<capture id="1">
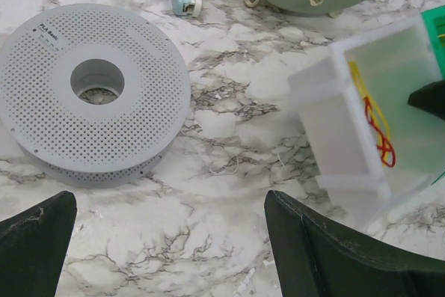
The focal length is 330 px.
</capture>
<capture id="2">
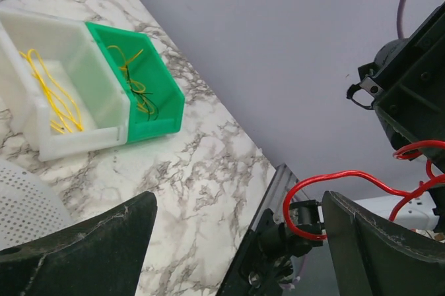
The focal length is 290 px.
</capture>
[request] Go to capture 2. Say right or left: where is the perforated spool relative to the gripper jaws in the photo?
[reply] left
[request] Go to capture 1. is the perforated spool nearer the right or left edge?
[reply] left
